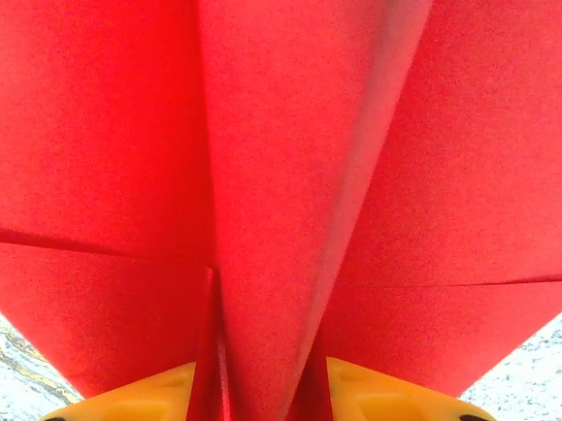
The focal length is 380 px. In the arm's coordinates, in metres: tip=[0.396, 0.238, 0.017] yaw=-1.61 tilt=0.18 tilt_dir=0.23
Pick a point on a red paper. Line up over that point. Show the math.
Red paper: pixel (116, 130)
Spot straight below the gripper: (261, 376)
Offset right in the picture ≈ -0.028 m
Offset up in the picture ≈ 0.059 m
Picture right, in the arm's axes = (cos(yaw), sin(yaw)) = (cos(-1.61), sin(-1.61)) = (-0.039, -0.999)
Picture up, in the arm's axes = (-sin(yaw), cos(yaw)) = (0.999, -0.039)
Move = offset right × picture right + offset up × picture up = -0.028 × (-0.039, -0.999) + 0.059 × (0.999, -0.039) = (0.060, 0.026) m
Target = tip + move = (0.396, 0.238) + (0.060, 0.026) = (0.456, 0.264) m
Length of the move = √(0.060² + 0.026²) = 0.065 m
Lined up before moving (within 0.02 m)? 0.065 ≥ 0.02, so no
